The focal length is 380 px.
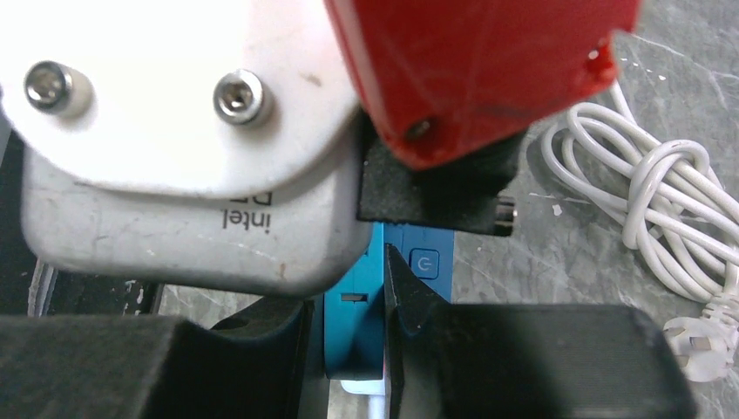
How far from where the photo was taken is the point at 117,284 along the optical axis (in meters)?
0.251

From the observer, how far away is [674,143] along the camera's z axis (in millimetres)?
219

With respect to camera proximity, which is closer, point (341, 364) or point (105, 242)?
point (105, 242)

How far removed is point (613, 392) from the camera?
0.029 meters

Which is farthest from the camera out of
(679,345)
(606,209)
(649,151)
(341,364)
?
(606,209)

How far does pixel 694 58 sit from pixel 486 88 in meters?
0.343

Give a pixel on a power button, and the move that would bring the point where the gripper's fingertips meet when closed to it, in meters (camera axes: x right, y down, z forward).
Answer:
(424,263), offset (0.027, 0.006, 0.018)

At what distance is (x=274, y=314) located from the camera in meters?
0.081

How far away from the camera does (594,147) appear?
0.762ft

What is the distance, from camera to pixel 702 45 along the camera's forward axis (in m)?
0.276

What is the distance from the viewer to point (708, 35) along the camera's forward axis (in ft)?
0.910

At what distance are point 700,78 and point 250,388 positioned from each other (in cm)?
35.6

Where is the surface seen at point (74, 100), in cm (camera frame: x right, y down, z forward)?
(-3.0, -1.1, 3.7)

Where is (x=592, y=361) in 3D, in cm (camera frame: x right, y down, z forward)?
(1.8, 1.3, 3.1)

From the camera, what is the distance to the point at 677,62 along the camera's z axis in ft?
0.901

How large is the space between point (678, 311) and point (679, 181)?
8.7 centimetres

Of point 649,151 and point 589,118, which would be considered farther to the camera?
point 589,118

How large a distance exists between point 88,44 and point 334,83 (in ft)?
0.083
